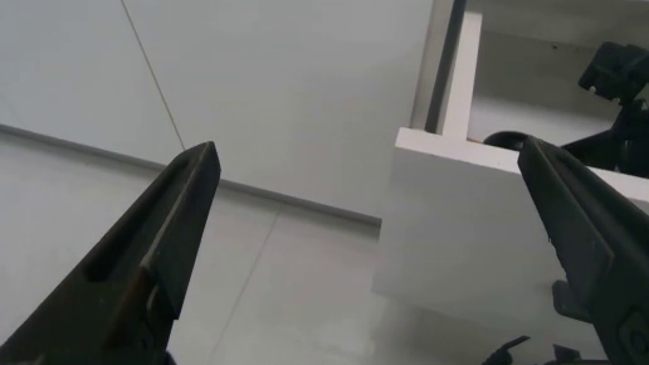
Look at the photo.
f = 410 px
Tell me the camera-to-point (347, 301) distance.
676 millimeters or so.

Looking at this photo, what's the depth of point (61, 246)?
The depth is 747 millimeters.

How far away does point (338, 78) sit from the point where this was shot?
The camera is 469 millimeters from point (338, 78).

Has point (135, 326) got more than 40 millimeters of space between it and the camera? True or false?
True.

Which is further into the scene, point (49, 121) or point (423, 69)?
point (49, 121)

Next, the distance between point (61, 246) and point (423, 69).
About 698 millimeters apart.

